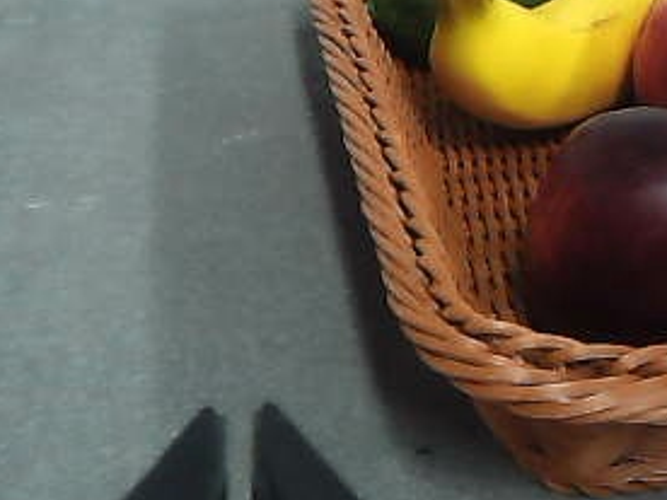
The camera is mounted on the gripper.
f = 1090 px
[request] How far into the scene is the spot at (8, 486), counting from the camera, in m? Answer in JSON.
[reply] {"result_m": 0.268}
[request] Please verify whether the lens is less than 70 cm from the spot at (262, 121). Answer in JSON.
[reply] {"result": true}
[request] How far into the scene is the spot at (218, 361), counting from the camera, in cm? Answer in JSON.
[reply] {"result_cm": 30.6}
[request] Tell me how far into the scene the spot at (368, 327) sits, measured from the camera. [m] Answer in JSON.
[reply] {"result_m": 0.318}
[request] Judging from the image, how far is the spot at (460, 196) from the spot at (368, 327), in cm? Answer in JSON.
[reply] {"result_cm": 6.3}
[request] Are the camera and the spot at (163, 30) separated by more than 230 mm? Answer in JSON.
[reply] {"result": true}
